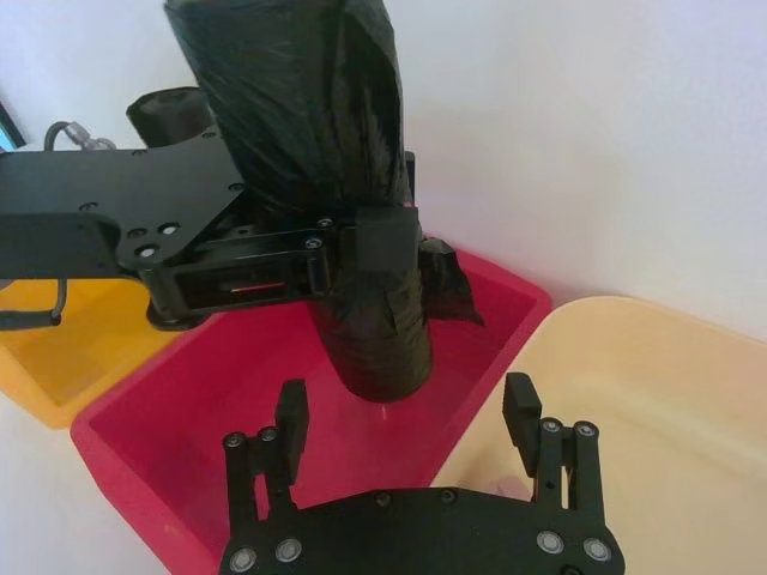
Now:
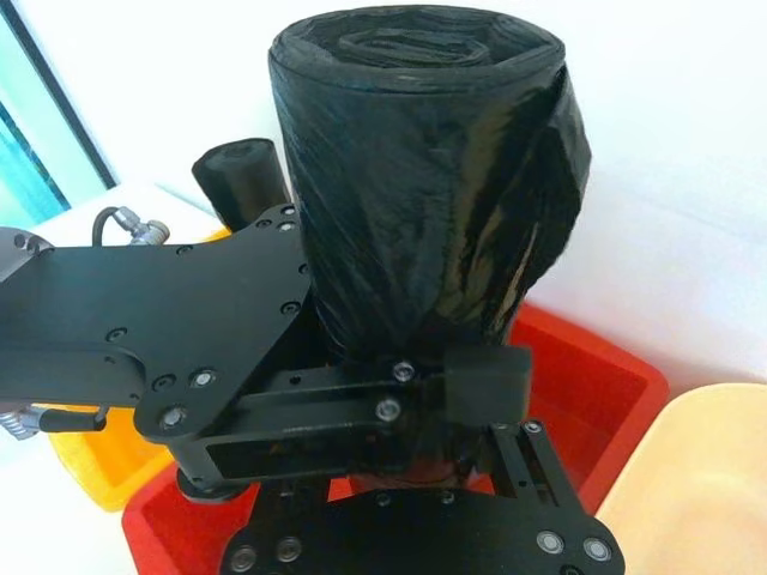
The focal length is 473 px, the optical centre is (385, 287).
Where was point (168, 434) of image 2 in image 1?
[145, 262]
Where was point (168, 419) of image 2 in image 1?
[143, 254]
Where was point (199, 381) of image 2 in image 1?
[166, 232]
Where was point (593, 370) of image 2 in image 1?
[494, 296]
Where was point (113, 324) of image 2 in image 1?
[82, 200]
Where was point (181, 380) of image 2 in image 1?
[151, 231]
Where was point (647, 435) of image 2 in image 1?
[530, 338]
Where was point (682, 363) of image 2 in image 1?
[562, 286]
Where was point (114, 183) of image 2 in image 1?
[27, 140]
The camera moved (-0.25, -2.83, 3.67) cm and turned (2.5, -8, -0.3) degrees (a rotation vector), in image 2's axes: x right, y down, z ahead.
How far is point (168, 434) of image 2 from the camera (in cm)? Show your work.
Same point in image 1: (145, 262)
Lens distortion: small
Without the rotation = (145, 262) rotated by (-2.5, 8, 0.3) degrees = (223, 283)
Parallax in y = 283 - 434 = -151 px
Pixels from centre = 283 - 287 = -4 px
Depth = (focal length × move down - pixels from centre × move ahead) / parallax = (473 × (-2.83) - (-4) × 3.67) / (-151) = (-1338.59 - (-14.68)) / (-151) = -1323.91 / (-151) = 8.8 cm
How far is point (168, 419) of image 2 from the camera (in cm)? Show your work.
Same point in image 1: (143, 254)
Lens distortion: small
Without the rotation = (143, 254) rotated by (-2.5, 8, 0.3) degrees = (222, 275)
Parallax in y = 275 - 419 = -144 px
Pixels from centre = 275 - 287 = -12 px
Depth = (focal length × move down - pixels from centre × move ahead) / parallax = (473 × (-2.83) - (-12) × 3.67) / (-144) = (-1338.59 - (-44.04)) / (-144) = -1294.55 / (-144) = 9.0 cm
